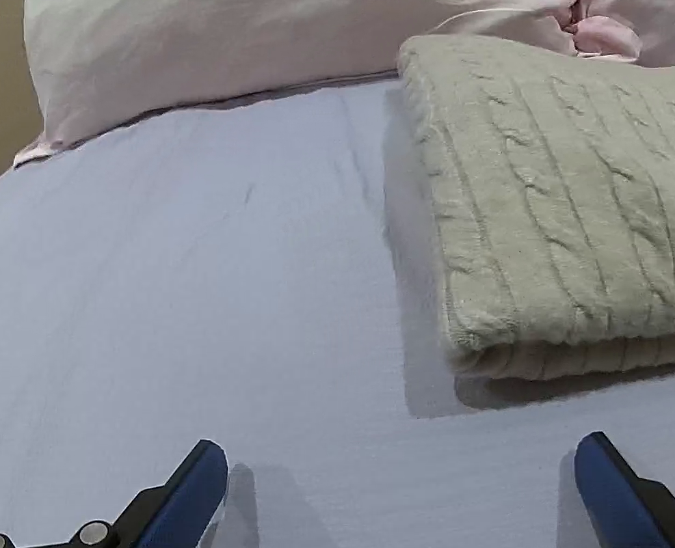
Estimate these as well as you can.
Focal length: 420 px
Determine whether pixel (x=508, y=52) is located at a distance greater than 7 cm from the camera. yes
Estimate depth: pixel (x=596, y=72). 14.6 cm
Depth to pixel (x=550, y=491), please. 9.2 cm
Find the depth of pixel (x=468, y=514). 9.2 cm
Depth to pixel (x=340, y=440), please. 11.2 cm
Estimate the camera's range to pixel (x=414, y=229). 16.4 cm
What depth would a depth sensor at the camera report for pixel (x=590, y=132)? 11.4 cm
